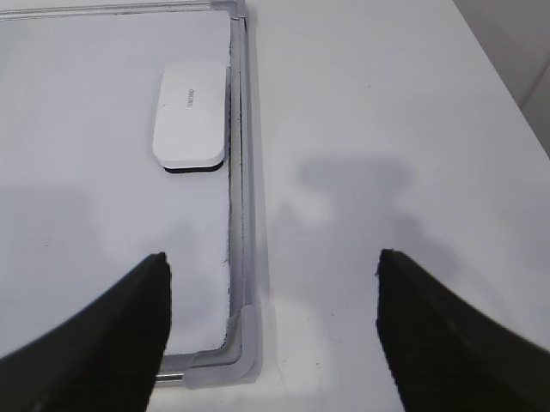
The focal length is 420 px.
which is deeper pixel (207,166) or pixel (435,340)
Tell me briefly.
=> Pixel (207,166) sits farther back.
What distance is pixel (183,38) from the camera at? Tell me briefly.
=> 507 millimeters, roughly.
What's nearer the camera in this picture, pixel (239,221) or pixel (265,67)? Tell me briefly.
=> Closer: pixel (239,221)
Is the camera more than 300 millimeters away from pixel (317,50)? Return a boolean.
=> True
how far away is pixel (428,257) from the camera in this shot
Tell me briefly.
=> Somewhere near 341 millimeters.
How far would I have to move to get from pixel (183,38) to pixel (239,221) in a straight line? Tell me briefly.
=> roughly 272 millimeters
